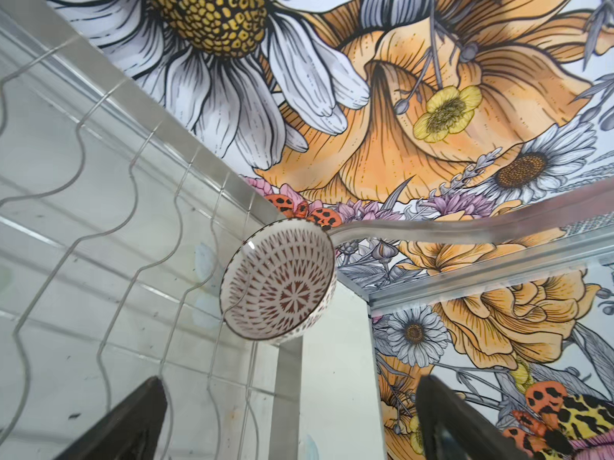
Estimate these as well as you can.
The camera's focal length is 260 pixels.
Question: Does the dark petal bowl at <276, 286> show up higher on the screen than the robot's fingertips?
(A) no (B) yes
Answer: B

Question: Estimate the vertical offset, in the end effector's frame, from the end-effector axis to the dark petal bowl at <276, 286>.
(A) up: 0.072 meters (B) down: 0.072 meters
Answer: B

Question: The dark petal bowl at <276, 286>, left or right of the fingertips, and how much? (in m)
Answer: left: 0.012 meters

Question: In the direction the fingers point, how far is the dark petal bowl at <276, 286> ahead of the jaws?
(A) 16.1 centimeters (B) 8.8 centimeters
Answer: A

